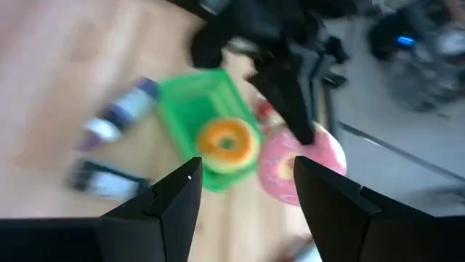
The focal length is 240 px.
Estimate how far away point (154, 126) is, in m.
0.325
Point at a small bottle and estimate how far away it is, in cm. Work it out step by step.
Location: (105, 127)
Edge pixels: (80, 149), (157, 86)
Apparent size = √((157 − 80)² + (149 − 86)²) = 99 px
Actual size ≈ 11.9 cm
Depth = focal length × actual size / apparent size = 240 × 11.9 / 99 = 28.8 cm
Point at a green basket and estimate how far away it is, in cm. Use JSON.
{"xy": [200, 98], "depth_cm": 37.8}
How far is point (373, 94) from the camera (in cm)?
255.1
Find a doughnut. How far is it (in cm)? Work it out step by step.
Location: (228, 142)
Edge pixels: (218, 118), (238, 170)
Apparent size = √((238 − 218)² + (170 − 118)²) = 56 px
Actual size ≈ 7.9 cm
Depth = focal length × actual size / apparent size = 240 × 7.9 / 56 = 33.9 cm
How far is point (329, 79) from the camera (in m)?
0.561
